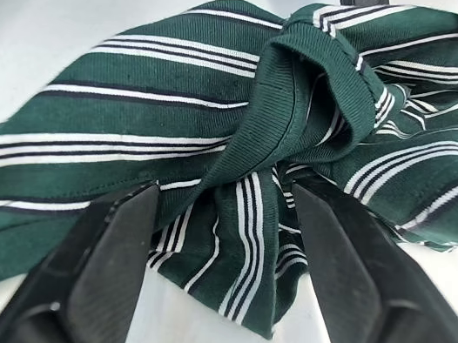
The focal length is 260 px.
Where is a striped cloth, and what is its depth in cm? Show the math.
Location: (224, 100)
Opposite edges: (215, 2), (215, 310)
Size in the image = 310 - 2 = 308 px
True size ≈ 12.9 cm
Depth = focal length * true size / size in the image = 260 * 12.9 / 308 = 10.9 cm
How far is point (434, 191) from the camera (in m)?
0.078
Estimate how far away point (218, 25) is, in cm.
11.4
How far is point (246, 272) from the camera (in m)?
0.104
